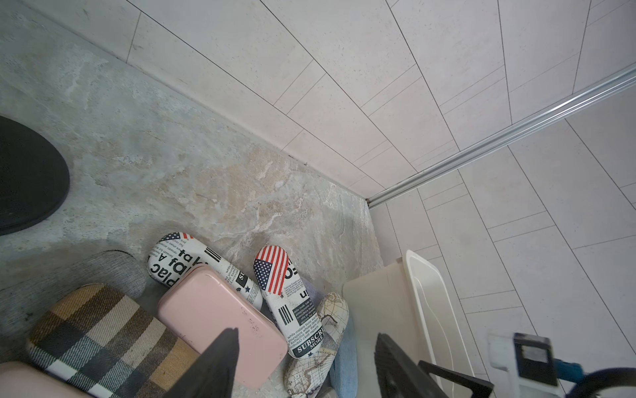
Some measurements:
Sweeping your eyes across from the right edge, would the plaid case near (98, 342) be seen after or before the midpoint?
1: after 2: before
Answer: 1
From the viewpoint of someone looking back toward the camera, is the plaid case near (98, 342) on their left or right?
1: right 2: left
Answer: 1
